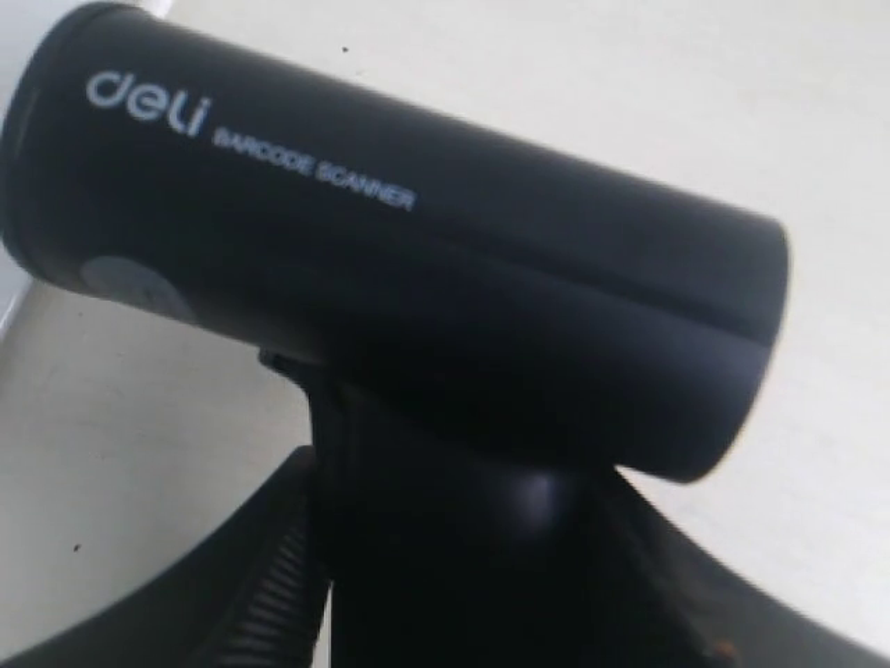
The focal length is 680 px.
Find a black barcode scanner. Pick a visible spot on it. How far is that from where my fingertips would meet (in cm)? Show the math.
Where the fingertips would meet: at (440, 487), depth ≈ 12.0 cm
Black barcode scanner: at (558, 309), depth ≈ 8.5 cm
Forward = object depth - fingertip depth = 8.5 - 12.0 = -3.5 cm
Right of the fingertips ≈ 1.5 cm
Down from the fingertips ≈ -3.1 cm
Straight-line distance = √(forward² + right² + down²) = √((-3.5)² + 1.5² + (-3.1)²) = 4.9 cm
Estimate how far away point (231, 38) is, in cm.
20.3
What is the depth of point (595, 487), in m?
0.102
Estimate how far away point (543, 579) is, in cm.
7.7
